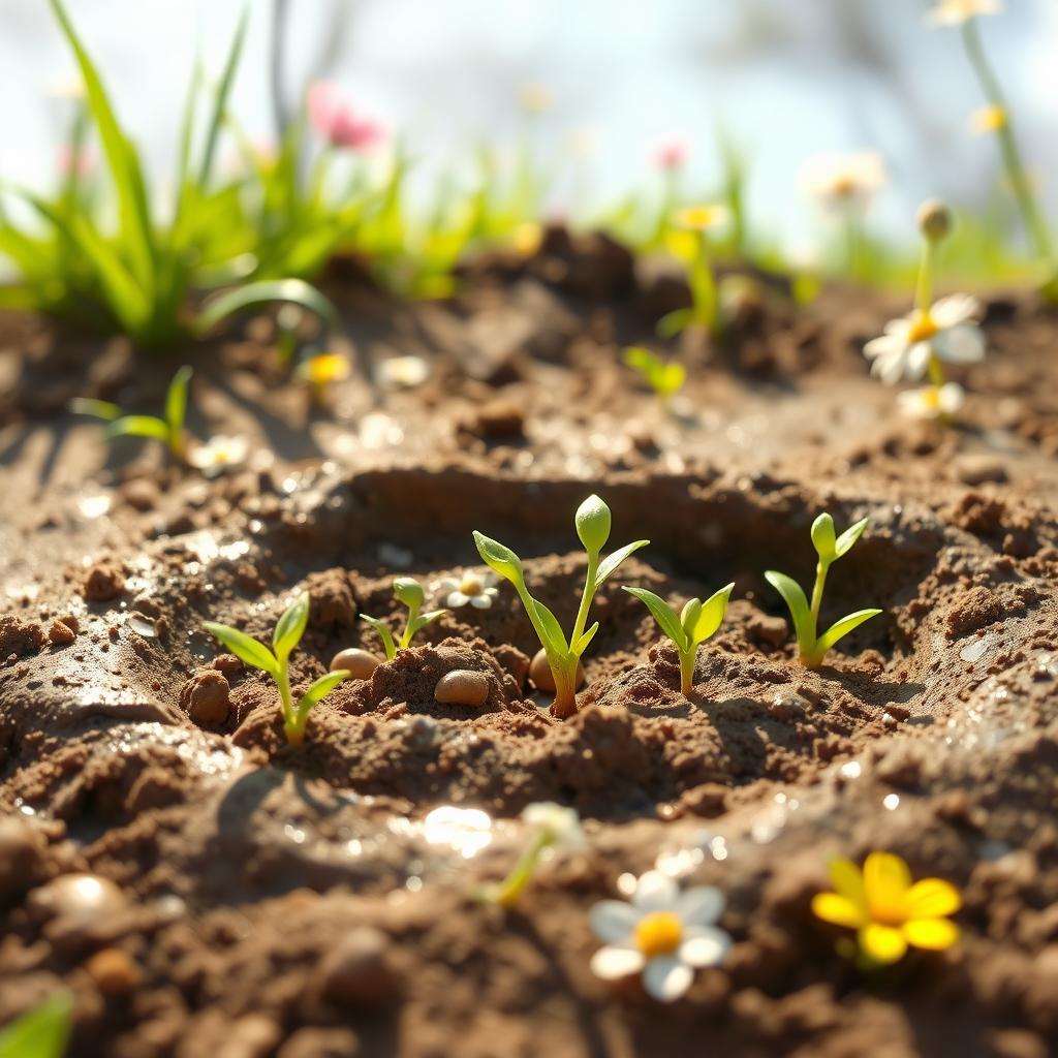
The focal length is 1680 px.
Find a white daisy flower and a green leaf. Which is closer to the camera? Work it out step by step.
White daisy flower: pixel (660, 935), depth: about 25.0 cm
Green leaf: pixel (267, 298), depth: about 46.7 cm
Depths: 25.0 < 46.7
Closer: white daisy flower
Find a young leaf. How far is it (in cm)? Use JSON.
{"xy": [245, 648], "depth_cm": 29.2}
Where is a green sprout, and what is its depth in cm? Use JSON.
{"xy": [543, 618], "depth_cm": 31.1}
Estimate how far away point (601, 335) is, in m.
0.515
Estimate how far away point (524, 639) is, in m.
0.347
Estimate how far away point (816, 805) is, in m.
0.272
